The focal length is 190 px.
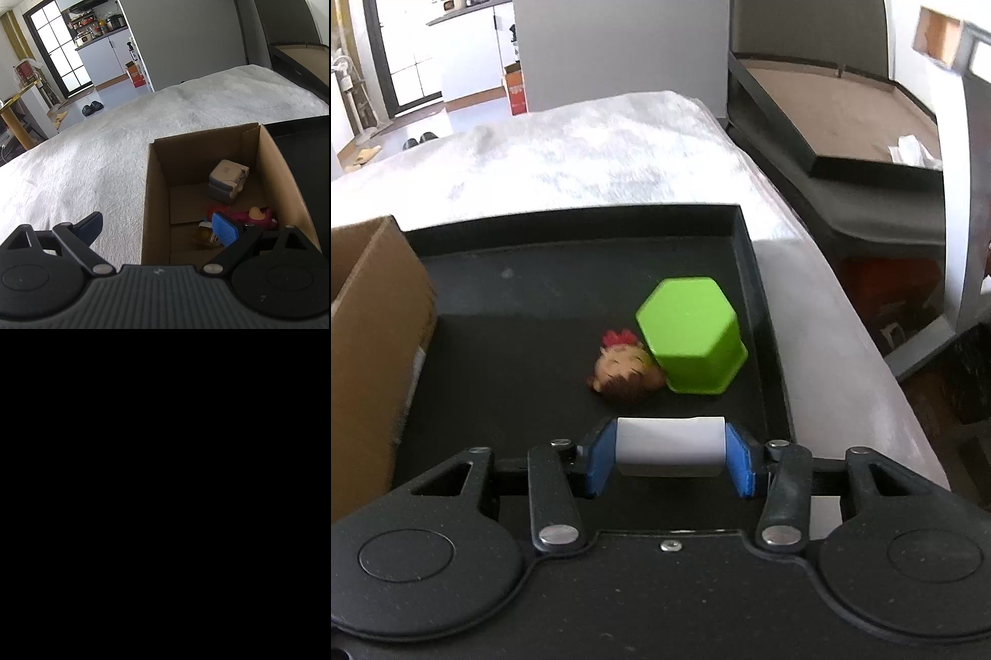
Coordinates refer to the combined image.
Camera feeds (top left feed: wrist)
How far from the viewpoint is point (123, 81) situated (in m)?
2.328

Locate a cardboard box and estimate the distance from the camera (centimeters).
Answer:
(154, 197), 19.9 centimeters

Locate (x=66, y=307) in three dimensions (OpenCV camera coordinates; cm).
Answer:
(-2.8, 4.1, 3.7)

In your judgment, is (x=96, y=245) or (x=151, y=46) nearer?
(x=96, y=245)

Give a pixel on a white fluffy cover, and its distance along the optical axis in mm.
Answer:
(84, 151), 488 mm

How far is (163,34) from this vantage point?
1181 millimetres

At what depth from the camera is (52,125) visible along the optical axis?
5.427ft

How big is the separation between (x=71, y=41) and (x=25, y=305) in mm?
3229

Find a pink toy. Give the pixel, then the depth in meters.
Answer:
[254,215], 0.196 meters

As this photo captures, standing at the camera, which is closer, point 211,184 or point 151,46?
point 211,184

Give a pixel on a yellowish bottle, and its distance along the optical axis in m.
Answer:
[207,235], 0.205 m

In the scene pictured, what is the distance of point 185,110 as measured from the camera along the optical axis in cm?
48.4

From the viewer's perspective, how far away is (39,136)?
56.44 inches

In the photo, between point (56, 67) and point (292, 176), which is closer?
point (292, 176)

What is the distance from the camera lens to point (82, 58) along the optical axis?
208.6 cm

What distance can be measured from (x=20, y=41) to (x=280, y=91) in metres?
3.414

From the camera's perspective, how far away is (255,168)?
0.255m

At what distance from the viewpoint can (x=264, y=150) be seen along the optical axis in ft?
0.694

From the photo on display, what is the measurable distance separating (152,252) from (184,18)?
153.4 cm

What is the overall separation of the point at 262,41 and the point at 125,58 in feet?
5.790

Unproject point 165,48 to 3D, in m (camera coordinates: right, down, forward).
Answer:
(0.018, -0.898, 1.262)
